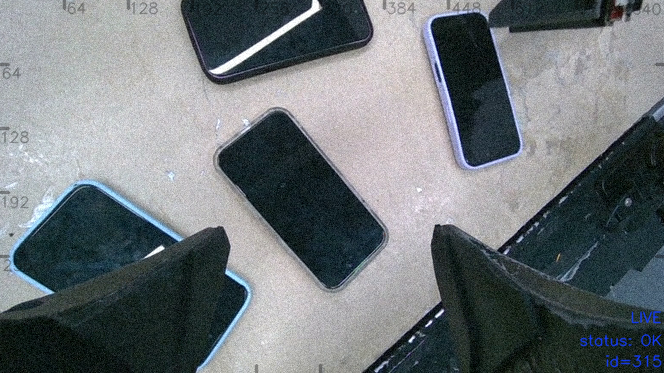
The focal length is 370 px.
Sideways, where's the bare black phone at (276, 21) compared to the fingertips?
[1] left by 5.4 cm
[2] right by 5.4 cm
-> 1
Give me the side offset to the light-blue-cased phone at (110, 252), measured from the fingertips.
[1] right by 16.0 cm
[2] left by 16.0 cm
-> 2
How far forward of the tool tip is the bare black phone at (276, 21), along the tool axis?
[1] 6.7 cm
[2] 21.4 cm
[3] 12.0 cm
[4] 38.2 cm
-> 2
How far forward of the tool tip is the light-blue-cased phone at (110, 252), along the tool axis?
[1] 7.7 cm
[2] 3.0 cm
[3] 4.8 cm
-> 3
